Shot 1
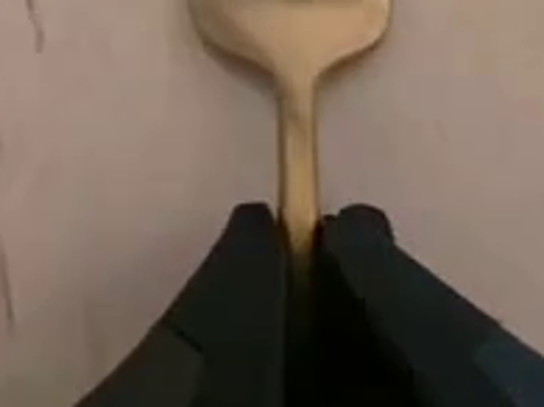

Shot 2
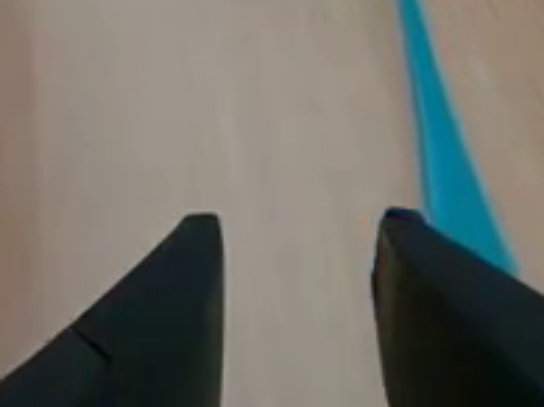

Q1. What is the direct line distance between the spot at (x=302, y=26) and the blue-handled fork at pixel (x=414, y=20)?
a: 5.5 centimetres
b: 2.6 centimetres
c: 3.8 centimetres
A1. b: 2.6 centimetres

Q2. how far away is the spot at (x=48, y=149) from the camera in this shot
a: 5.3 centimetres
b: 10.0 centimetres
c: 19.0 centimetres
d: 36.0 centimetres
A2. c: 19.0 centimetres

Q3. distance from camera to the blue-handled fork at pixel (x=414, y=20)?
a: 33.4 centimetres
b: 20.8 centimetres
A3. b: 20.8 centimetres

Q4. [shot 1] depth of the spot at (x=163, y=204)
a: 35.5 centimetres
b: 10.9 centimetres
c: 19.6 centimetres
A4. b: 10.9 centimetres

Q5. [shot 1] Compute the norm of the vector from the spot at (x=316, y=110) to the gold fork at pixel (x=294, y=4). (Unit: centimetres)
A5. 1.4 centimetres

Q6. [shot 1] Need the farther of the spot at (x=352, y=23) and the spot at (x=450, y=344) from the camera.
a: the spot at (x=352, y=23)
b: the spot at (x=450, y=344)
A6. a: the spot at (x=352, y=23)

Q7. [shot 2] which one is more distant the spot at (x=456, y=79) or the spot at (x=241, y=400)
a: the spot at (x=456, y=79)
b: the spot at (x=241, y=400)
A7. a: the spot at (x=456, y=79)

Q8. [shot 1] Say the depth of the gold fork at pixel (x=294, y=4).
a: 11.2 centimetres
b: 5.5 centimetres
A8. a: 11.2 centimetres

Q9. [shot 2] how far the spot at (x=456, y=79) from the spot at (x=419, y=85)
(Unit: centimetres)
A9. 0.9 centimetres

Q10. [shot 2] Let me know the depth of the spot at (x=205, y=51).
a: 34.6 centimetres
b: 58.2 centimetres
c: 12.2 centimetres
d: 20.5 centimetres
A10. d: 20.5 centimetres

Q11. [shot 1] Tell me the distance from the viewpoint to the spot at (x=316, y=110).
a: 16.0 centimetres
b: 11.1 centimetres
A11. b: 11.1 centimetres

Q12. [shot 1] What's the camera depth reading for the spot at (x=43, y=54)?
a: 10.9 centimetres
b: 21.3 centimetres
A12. a: 10.9 centimetres

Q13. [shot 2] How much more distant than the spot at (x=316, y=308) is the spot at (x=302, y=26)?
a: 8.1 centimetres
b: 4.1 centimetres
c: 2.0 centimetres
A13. b: 4.1 centimetres

